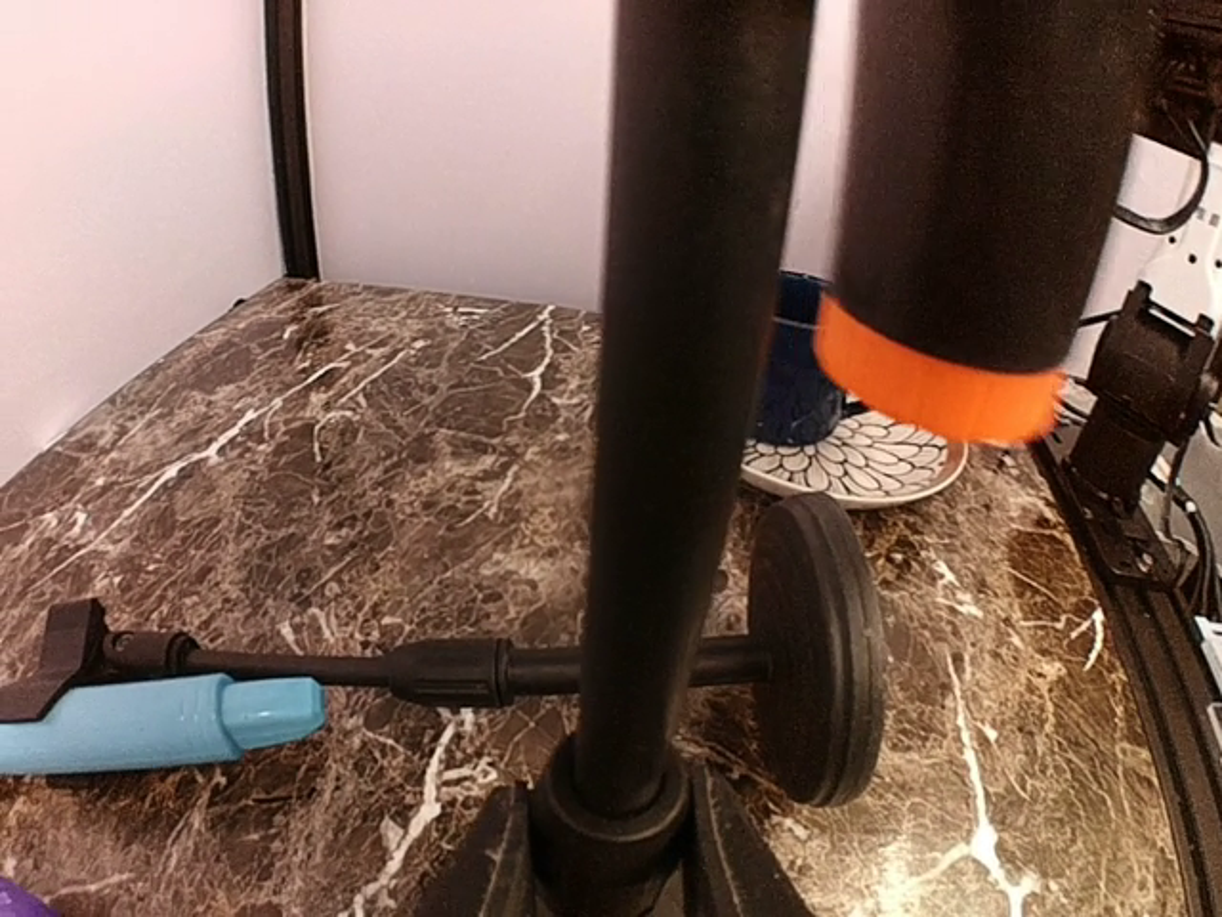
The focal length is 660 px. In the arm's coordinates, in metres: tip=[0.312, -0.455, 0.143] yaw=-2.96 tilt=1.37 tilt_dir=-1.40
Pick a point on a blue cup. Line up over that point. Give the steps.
Blue cup: pixel (799, 409)
Going straight down, the gripper lands at: (610, 809)
Gap right in the image ≈ 0.122 m
Gap up in the image ≈ 0.279 m
Image right, in the arm's axes = (cos(yaw), sin(yaw)) = (cos(-2.96), sin(-2.96)) = (-0.984, -0.181)
Image up, in the arm's axes = (-sin(yaw), cos(yaw)) = (0.181, -0.984)
Move = gap right × image right + gap up × image up = 0.122 × (-0.984, -0.181) + 0.279 × (0.181, -0.984) = (-0.070, -0.297) m
Target = tip + move = (0.312, -0.455) + (-0.070, -0.297) = (0.242, -0.752) m
Length of the move = √((-0.070)² + (-0.297)²) = 0.305 m
Lined up already (within 0.02 m)? 0.305 ≥ 0.02, so no
